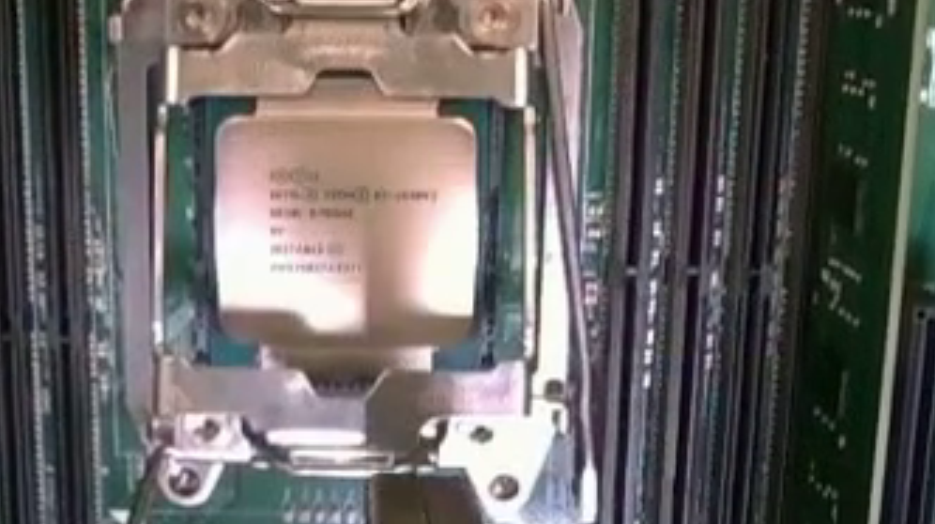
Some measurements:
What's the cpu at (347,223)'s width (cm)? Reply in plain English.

The cpu at (347,223) measures 4.3 cm across.

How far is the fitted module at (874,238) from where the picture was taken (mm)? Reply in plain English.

The fitted module at (874,238) lies at roughly 160 mm from the camera.

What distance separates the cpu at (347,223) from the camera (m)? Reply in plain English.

The distance from the camera to the cpu at (347,223) is 0.180 m.

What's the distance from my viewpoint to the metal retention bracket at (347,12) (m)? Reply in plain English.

From where the picture was taken, the metal retention bracket at (347,12) is about 0.176 m away.

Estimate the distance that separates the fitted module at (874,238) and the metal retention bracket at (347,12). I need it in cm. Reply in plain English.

The distance from the fitted module at (874,238) to the metal retention bracket at (347,12) is 8.5 cm.

